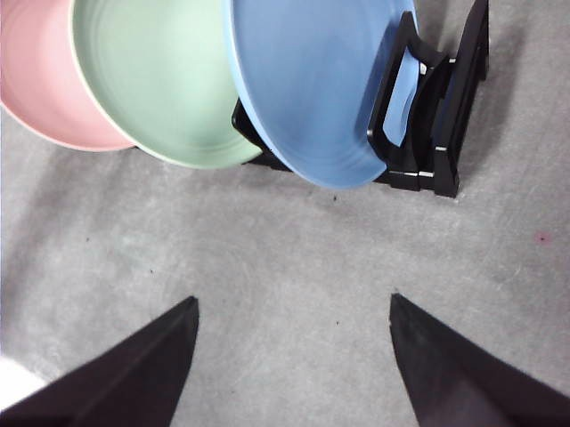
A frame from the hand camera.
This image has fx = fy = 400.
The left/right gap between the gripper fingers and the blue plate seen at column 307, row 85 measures 0.010 m to the right.
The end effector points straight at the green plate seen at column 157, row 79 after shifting 0.117 m to the left and 0.053 m up.
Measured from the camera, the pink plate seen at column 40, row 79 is 0.409 m away.
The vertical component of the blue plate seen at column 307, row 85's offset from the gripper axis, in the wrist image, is 0.053 m up.
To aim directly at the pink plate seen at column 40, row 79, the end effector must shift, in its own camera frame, up.
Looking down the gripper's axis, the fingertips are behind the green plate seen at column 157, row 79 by 0.262 m.
